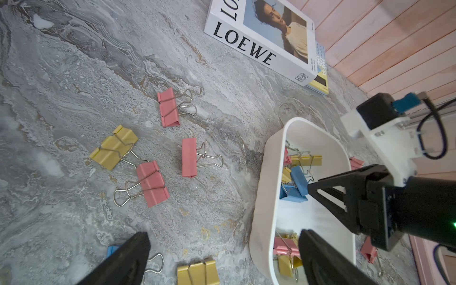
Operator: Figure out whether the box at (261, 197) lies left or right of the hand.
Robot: Right
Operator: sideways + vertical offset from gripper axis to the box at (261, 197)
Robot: Right by 0.057 metres, down by 0.088 metres
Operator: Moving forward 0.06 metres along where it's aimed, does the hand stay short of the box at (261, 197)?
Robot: Yes
